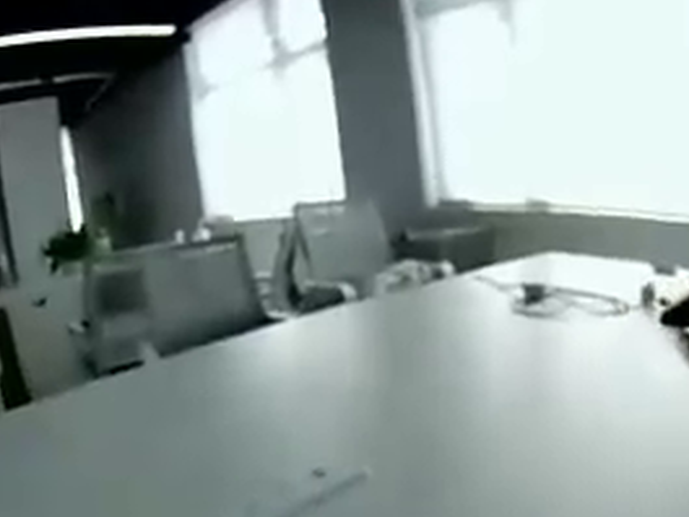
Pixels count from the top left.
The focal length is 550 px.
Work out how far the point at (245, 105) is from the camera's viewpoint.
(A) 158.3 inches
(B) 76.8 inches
A
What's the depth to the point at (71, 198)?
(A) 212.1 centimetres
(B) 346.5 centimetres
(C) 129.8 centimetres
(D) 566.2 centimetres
D
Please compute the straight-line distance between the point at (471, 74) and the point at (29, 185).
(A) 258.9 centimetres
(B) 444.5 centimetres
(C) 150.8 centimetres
B
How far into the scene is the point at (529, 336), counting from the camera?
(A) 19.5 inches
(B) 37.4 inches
B
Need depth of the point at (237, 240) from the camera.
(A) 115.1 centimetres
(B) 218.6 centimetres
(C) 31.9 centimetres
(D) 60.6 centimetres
B
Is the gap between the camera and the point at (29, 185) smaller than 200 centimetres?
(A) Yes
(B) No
B
